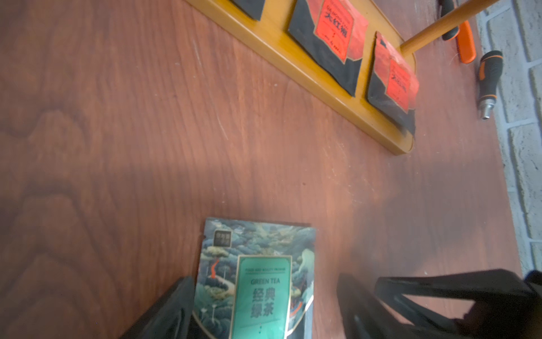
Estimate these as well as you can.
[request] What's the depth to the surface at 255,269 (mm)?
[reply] 112 millimetres
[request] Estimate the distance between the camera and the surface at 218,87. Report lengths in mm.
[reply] 120 millimetres
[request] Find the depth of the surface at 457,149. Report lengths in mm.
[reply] 310 millimetres
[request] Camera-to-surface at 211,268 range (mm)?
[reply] 102 millimetres
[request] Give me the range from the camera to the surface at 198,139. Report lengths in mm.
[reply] 110 millimetres
